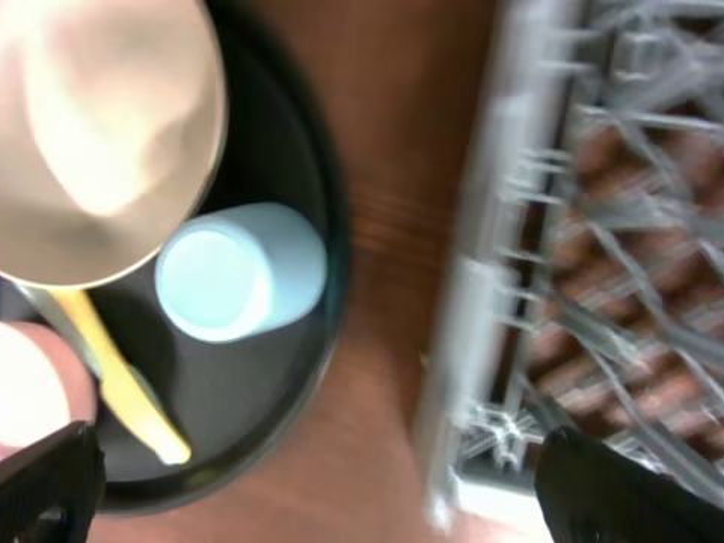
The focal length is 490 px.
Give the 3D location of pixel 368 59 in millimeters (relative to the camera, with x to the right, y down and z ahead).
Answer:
(3, -121, 280)

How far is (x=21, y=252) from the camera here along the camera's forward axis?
0.903ft

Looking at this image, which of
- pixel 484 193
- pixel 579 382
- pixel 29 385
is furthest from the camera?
pixel 29 385

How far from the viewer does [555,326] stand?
0.902 ft

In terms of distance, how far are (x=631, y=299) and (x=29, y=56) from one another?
38.7cm

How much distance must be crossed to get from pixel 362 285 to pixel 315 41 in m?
0.145

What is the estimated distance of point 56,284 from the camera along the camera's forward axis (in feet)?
0.850

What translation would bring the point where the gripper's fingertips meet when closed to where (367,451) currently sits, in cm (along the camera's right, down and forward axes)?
(1.1, 7.7, 20.9)

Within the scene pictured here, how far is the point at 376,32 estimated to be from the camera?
0.912 feet

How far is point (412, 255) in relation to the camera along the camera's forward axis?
0.288m

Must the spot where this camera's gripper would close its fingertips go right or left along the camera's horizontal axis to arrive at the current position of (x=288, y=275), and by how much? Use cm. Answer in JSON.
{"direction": "left", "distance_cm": 2.7}

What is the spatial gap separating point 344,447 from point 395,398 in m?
0.045

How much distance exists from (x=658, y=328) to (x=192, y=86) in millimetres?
295

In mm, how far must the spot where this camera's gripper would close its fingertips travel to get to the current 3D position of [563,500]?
45

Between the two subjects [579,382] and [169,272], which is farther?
[579,382]

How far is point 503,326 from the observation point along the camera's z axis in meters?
0.276

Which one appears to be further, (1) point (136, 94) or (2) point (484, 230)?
(1) point (136, 94)

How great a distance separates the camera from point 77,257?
0.283 metres

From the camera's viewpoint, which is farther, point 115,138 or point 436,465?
point 115,138

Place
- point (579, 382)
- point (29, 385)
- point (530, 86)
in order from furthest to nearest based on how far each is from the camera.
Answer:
point (29, 385) > point (579, 382) > point (530, 86)

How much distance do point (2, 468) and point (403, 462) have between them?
0.262 metres

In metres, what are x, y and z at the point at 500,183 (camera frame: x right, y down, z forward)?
(0.052, -0.033, 0.190)

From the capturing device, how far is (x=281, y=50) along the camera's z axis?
27.2cm

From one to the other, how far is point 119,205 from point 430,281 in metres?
0.201

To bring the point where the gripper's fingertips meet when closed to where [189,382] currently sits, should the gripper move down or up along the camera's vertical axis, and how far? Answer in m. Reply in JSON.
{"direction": "down", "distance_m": 0.038}

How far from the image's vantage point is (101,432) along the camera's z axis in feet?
1.050

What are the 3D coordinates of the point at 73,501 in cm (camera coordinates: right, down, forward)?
(-5.0, 4.0, 8.0)
